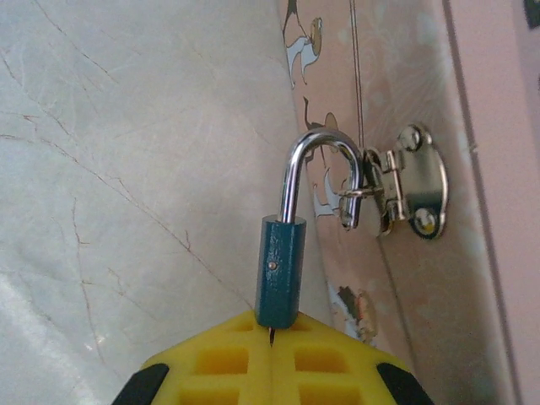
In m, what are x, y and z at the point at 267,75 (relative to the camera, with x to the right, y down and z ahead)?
(0.001, -0.053, 0.138)

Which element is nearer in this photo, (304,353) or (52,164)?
(304,353)

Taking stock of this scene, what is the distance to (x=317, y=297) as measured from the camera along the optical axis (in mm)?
137

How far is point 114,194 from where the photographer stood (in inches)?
4.90

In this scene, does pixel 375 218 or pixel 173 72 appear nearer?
pixel 375 218

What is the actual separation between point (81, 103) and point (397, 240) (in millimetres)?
120

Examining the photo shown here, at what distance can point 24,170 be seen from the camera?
11.9 centimetres

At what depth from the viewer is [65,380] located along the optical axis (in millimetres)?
118

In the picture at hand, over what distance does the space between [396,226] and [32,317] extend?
0.413 feet

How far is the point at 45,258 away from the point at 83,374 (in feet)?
0.145

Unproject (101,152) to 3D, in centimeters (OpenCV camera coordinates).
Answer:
(-6.2, -1.9, 12.4)

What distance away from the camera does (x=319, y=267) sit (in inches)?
5.42

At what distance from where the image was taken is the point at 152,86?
5.08 inches

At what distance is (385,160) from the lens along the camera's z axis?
7.1 centimetres

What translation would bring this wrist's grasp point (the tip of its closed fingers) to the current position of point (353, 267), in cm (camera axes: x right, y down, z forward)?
(2.6, -1.5, 1.1)

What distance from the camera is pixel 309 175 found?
0.135 m

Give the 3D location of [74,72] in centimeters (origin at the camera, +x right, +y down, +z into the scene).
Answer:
(-7.2, -4.9, 12.4)

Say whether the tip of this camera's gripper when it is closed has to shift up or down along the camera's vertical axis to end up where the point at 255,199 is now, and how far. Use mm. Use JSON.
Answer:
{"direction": "up", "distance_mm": 37}

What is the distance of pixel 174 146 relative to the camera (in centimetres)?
12.9

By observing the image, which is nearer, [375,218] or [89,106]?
[375,218]

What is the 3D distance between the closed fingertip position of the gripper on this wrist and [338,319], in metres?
0.045

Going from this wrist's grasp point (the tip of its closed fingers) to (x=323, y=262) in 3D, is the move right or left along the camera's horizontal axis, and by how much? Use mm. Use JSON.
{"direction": "right", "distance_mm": 22}

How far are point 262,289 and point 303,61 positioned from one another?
84 millimetres

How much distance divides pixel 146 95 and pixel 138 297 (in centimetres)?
7.7

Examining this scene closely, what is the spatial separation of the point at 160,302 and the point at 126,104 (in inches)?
3.04
